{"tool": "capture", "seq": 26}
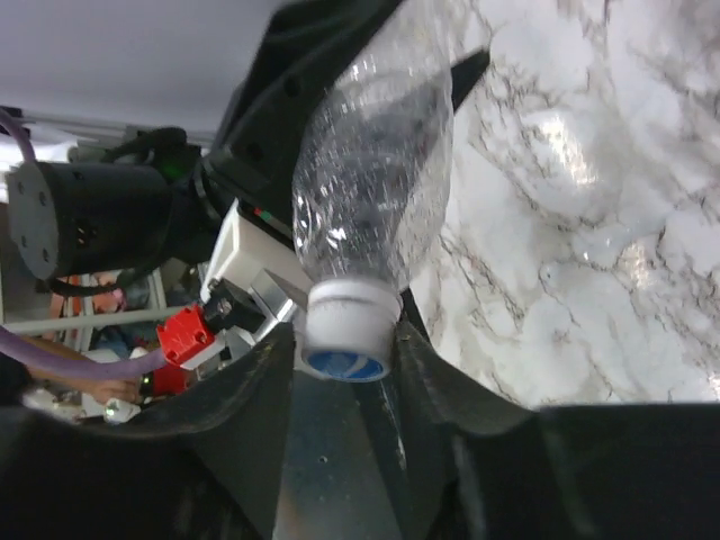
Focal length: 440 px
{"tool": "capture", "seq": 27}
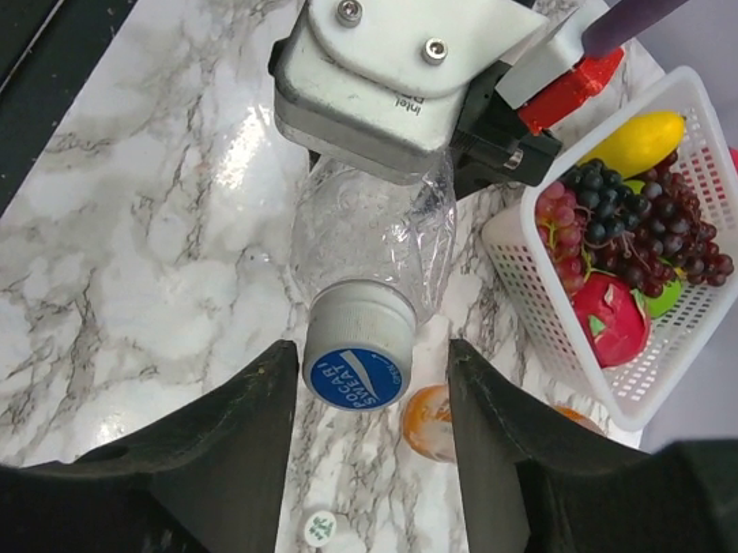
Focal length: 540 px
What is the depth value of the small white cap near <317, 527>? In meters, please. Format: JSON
{"answer_m": 0.427}

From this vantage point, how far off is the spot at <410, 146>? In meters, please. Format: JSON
{"answer_m": 0.120}

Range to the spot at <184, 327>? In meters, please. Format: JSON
{"answer_m": 0.396}

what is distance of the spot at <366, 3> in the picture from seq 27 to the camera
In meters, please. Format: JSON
{"answer_m": 0.115}

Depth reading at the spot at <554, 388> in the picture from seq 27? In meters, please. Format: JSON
{"answer_m": 0.589}

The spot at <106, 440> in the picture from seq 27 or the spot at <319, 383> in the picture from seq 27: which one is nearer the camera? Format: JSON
{"answer": "spot at <319, 383> in the picture from seq 27"}

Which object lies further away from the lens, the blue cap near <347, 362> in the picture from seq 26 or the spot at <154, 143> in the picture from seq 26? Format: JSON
{"answer": "spot at <154, 143> in the picture from seq 26"}

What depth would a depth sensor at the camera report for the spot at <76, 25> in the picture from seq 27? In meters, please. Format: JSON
{"answer_m": 0.375}

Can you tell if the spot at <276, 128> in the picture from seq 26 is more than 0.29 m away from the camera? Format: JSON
{"answer": false}

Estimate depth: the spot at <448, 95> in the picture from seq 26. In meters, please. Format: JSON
{"answer_m": 0.181}

